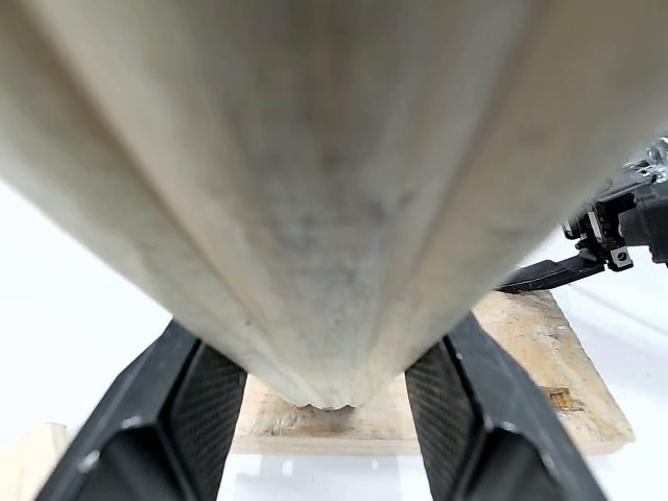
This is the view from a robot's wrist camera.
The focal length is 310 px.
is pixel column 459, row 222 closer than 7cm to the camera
Yes.

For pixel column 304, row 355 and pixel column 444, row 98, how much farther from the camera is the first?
3.5cm.

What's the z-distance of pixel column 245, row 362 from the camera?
7.2cm.

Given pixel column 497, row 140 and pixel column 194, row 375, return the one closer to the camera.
Pixel column 497, row 140.

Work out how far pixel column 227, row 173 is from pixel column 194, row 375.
4.3cm.

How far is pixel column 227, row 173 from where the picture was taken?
3.5cm.

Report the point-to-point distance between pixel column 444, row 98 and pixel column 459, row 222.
1.6cm.

